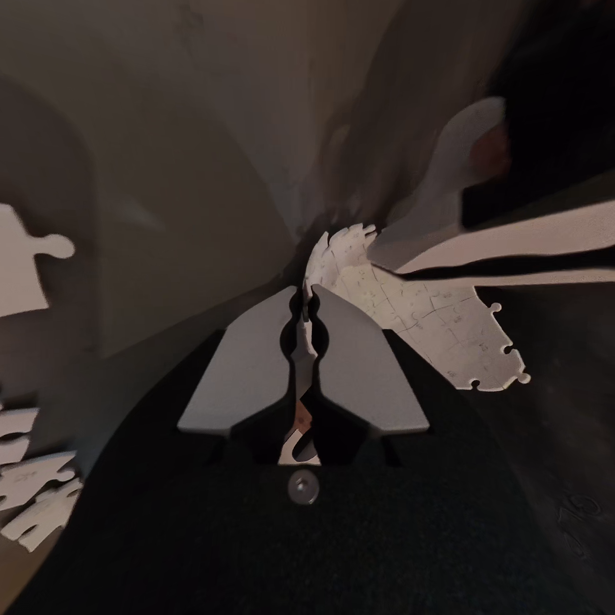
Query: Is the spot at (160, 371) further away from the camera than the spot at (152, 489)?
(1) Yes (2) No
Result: 1
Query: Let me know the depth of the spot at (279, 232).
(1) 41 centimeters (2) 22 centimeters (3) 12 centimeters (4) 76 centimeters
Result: 3
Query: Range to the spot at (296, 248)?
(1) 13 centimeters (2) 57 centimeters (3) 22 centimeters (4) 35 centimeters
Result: 1
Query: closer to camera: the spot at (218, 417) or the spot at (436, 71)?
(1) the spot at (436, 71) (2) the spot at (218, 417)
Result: 2
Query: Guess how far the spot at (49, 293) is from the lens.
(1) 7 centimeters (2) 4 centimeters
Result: 1
